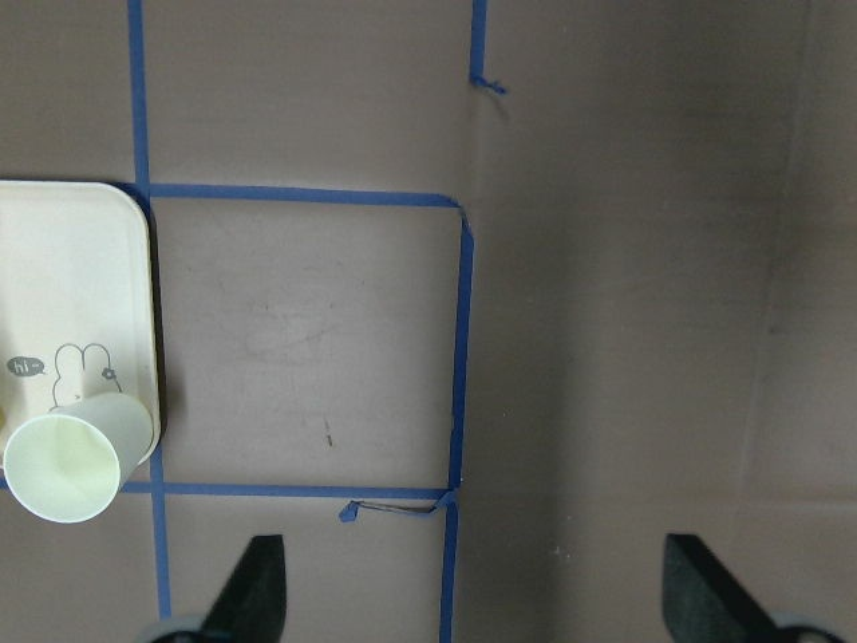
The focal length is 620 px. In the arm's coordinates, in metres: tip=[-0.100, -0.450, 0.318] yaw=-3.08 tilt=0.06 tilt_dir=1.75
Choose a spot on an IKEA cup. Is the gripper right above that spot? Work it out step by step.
IKEA cup: at (70, 458)
Spot straight below the gripper: (447, 323)
Offset right in the image ~ -0.267 m
Offset up in the image ~ -0.078 m
Image right, in the arm's axes = (cos(yaw), sin(yaw)) = (cos(-3.08), sin(-3.08)) = (-0.998, -0.062)
Image up, in the arm's axes = (-sin(yaw), cos(yaw)) = (0.062, -0.998)
Move = offset right * image right + offset up * image up = -0.267 * (-0.998, -0.062) + (-0.078) * (0.062, -0.998) = (0.262, 0.094) m
Target = tip + move = (-0.100, -0.450) + (0.262, 0.094) = (0.162, -0.356) m
Distance to move = sqrt(0.262**2 + 0.094**2) = 0.278 m
Lined up (within 0.02 m)? 0.278 >= 0.02, so no
